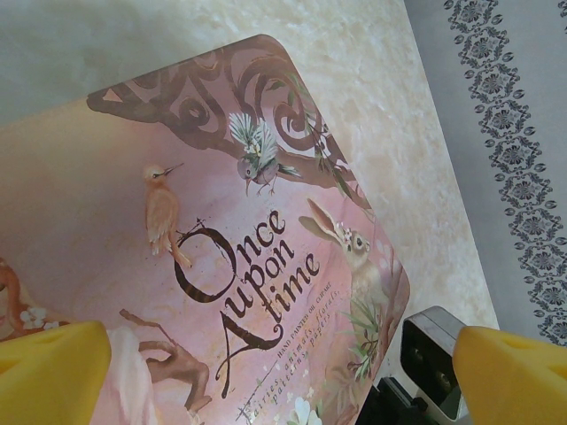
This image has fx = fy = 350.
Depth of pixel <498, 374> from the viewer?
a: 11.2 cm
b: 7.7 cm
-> b
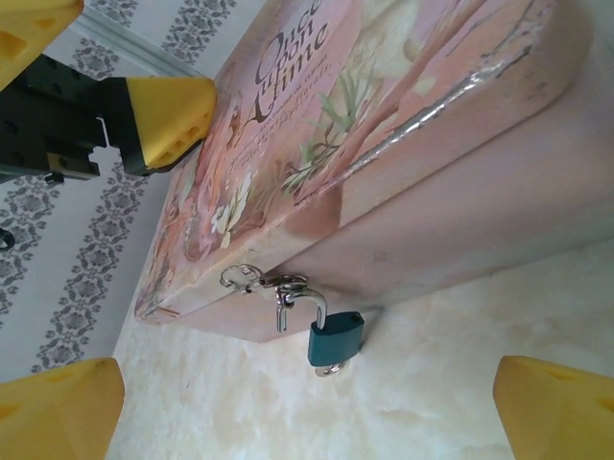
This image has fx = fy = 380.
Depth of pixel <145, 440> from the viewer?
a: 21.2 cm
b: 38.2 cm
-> b
